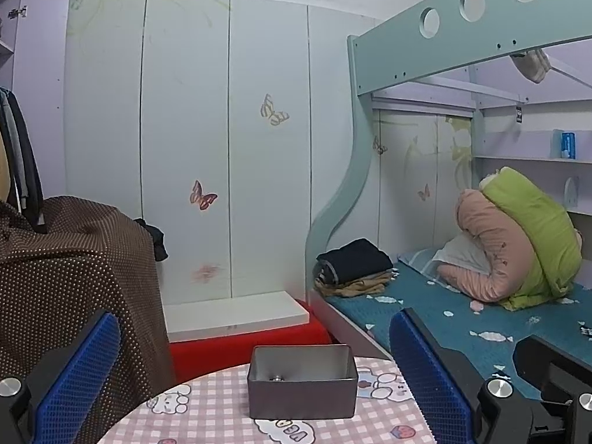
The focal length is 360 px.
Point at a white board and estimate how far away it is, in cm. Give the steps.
Location: (270, 86)
Endpoints: (229, 148), (309, 148)
Size in pixels = 309 − 229 = 80 px
Real size ≈ 39.1 cm
Depth = focal length × real size ÷ size in pixels = 360 × 39.1 ÷ 80 = 175.9 cm
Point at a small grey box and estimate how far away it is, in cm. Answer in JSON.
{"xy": [302, 394], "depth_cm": 42.6}
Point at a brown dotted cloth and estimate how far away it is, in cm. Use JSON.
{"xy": [33, 288], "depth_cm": 78.6}
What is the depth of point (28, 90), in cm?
129.3
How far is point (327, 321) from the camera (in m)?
1.597
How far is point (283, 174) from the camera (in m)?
1.728
